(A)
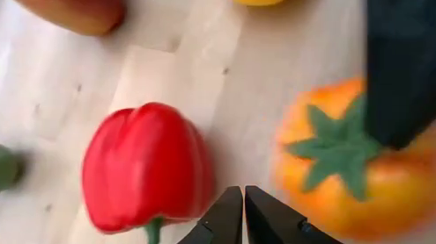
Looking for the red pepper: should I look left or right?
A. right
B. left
B. left
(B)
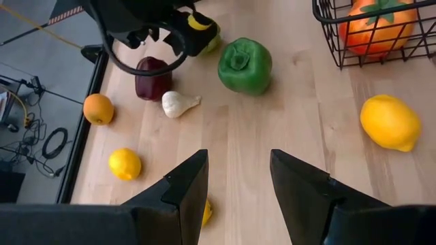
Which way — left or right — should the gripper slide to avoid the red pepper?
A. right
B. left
A. right
